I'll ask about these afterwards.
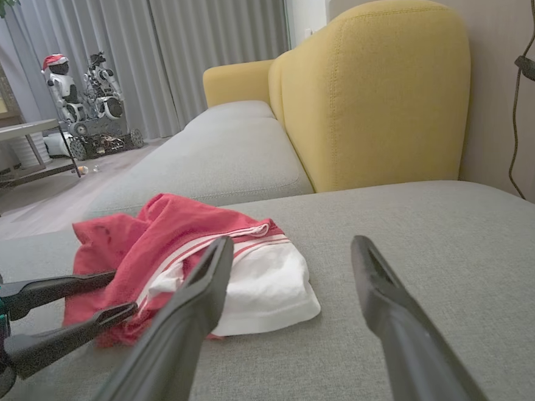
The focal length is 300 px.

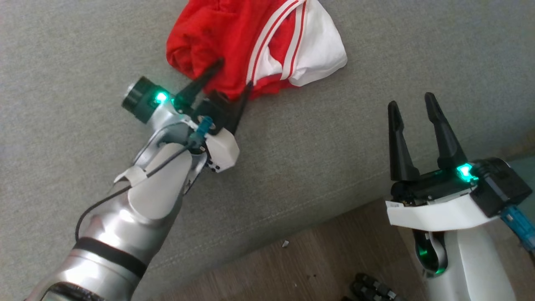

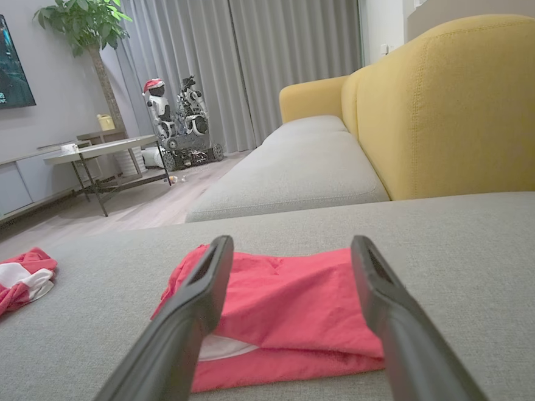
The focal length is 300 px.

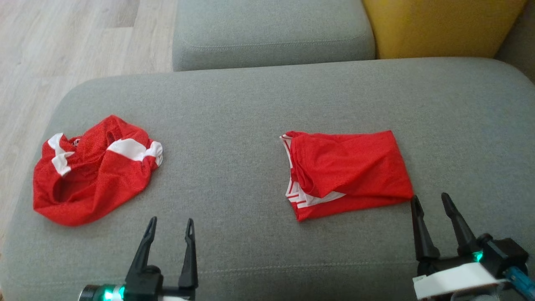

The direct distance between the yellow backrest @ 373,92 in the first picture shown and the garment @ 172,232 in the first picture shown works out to 0.5 m.
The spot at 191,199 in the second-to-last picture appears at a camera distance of 2.2 m.
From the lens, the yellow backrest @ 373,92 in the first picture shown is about 0.6 m away.
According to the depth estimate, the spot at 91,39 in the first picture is 3.4 m from the camera.
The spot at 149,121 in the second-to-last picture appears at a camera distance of 4.1 m.
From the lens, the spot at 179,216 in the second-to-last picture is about 1.9 m away.
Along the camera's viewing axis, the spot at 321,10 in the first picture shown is 1.8 m out.
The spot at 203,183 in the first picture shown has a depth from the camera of 0.7 m.
